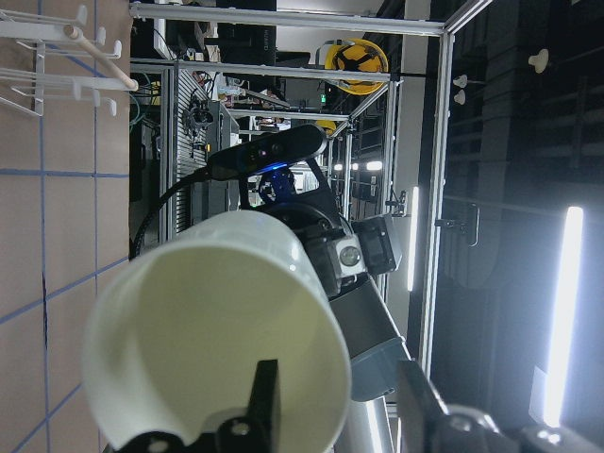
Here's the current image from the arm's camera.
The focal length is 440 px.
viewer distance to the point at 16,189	29 in.
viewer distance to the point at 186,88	77 in.
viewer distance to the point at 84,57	37 in.
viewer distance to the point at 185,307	7 in.
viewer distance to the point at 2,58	27 in.
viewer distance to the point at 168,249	6 in.
